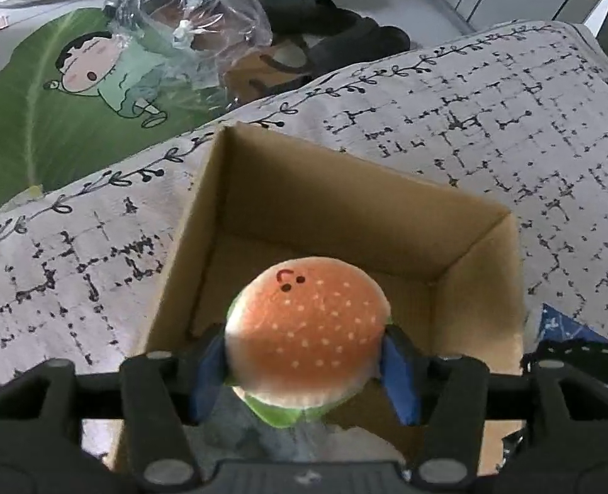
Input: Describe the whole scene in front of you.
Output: A plush burger with a small face is between my gripper's blue-padded fingers, over an open cardboard box. The box rests on a pale cloth with dark crosshatched markings and a vine-like border. Behind it are a green leaf-shaped piece with a cartoon child on it, some clear plastic and a few dark items.
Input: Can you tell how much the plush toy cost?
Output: No, I can't tell its price from the photo.
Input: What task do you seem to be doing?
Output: Moving a burger plush into or out of a box
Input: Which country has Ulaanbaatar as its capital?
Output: Mongolia
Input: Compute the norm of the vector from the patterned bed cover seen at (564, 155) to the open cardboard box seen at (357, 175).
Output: About 10.4 inches apart.
